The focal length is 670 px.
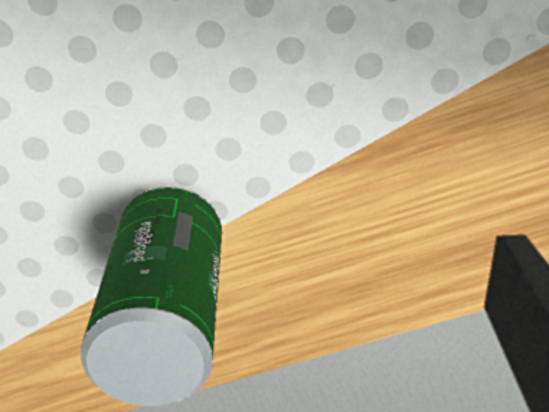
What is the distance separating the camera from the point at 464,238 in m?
0.452

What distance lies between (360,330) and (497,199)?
13.7 centimetres

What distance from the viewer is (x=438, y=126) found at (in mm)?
407

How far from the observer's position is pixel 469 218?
17.46 inches

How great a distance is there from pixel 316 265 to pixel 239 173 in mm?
89

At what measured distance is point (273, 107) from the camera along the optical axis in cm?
39.6

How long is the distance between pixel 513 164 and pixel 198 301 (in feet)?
0.713

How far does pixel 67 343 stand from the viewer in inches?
19.44

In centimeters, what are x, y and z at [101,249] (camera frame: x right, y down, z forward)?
(-11.5, 2.9, 44.9)

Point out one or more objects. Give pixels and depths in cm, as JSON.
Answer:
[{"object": "can", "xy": [157, 301], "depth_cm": 32.9}]

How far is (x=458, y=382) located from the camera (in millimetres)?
1809

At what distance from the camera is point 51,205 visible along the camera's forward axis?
429mm

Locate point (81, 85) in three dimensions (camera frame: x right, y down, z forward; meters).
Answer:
(-0.112, -0.070, 0.386)

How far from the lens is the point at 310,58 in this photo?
0.381 meters
